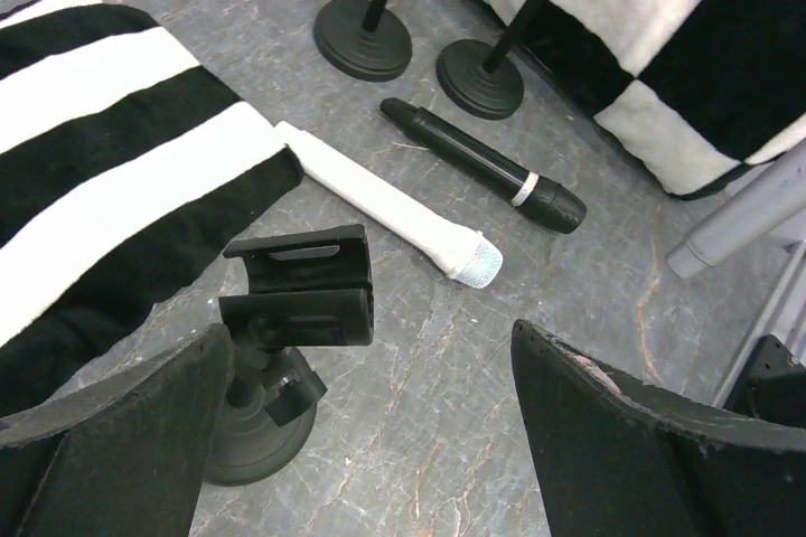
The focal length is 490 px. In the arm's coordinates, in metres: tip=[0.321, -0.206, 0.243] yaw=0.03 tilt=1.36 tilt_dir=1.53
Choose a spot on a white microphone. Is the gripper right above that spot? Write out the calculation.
White microphone: at (464, 254)
Where the gripper would land: (356, 344)
Offset right in the image: about 0.140 m
Offset up in the image: about 0.147 m
Image right, in the arm's axes = (cos(yaw), sin(yaw)) = (cos(0.03), sin(0.03)) = (1.000, 0.030)
Image up, in the arm's axes = (-sin(yaw), cos(yaw)) = (-0.030, 1.000)
Move = offset right * image right + offset up * image up = 0.140 * (1.000, 0.030) + 0.147 * (-0.030, 1.000) = (0.136, 0.151) m
Goal = tip + move = (0.321, -0.206) + (0.136, 0.151) = (0.457, -0.055) m
Length of the move = sqrt(0.136^2 + 0.151^2) = 0.203 m
Lined up (within 0.02 m)? 0.203 >= 0.02, so no
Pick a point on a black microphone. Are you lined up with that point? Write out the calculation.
Black microphone: at (540, 198)
Where the gripper would land: (356, 344)
Offset right in the image: about 0.236 m
Offset up in the image: about 0.229 m
Image right, in the arm's axes = (cos(yaw), sin(yaw)) = (cos(0.03), sin(0.03)) = (1.000, 0.030)
Image up, in the arm's axes = (-sin(yaw), cos(yaw)) = (-0.030, 1.000)
Move = offset right * image right + offset up * image up = 0.236 * (1.000, 0.030) + 0.229 * (-0.030, 1.000) = (0.229, 0.236) m
Goal = tip + move = (0.321, -0.206) + (0.229, 0.236) = (0.550, 0.030) m
Length of the move = sqrt(0.229^2 + 0.236^2) = 0.329 m
Lined up (within 0.02 m)? 0.329 >= 0.02, so no
